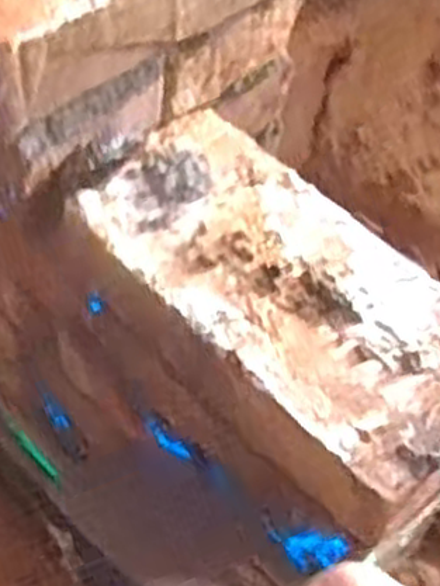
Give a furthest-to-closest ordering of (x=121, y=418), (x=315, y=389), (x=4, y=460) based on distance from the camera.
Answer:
1. (x=4, y=460)
2. (x=121, y=418)
3. (x=315, y=389)

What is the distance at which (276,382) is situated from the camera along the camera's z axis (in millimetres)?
455

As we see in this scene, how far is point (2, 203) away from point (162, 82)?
11.4 centimetres

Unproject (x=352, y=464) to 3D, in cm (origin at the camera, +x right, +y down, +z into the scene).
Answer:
(5.7, 7.5, 43.3)

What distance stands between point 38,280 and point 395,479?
0.26m

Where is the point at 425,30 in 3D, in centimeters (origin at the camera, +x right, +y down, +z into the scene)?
(22.5, -28.7, 111.7)

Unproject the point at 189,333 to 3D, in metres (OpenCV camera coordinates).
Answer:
(-0.015, 0.020, 0.476)

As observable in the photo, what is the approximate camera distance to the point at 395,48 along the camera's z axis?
43.95 inches

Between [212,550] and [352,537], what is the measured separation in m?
0.18

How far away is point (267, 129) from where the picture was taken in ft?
2.36

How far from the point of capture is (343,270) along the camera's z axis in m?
0.49

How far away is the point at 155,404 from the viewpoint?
22.21 inches

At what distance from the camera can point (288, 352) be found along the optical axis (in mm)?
466

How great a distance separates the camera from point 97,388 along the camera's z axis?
2.049 ft

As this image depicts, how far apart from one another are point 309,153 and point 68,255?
54.8 centimetres

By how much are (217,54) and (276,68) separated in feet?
0.23

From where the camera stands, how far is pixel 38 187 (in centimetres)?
53.1

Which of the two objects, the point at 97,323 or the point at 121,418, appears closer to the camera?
the point at 97,323

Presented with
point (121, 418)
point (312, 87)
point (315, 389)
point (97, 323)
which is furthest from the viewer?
point (312, 87)

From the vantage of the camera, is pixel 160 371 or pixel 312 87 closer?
pixel 160 371

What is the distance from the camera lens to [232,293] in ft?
1.58

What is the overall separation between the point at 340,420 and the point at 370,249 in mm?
101

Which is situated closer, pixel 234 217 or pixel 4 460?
pixel 234 217
